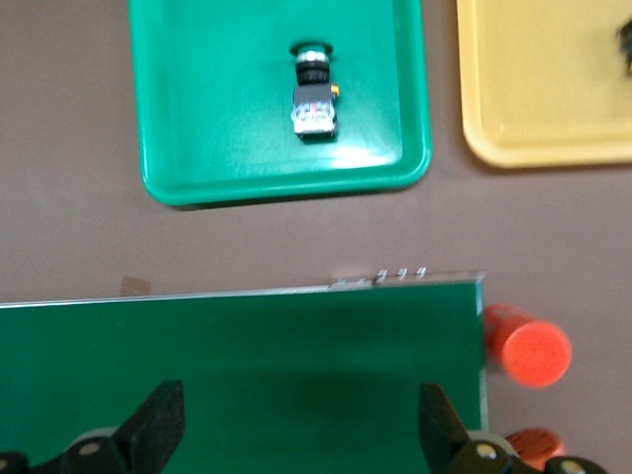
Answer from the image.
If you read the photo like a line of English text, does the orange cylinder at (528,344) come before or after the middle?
After.
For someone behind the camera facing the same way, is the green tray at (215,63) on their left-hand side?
Yes.
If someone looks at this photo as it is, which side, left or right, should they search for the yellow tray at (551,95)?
Right.
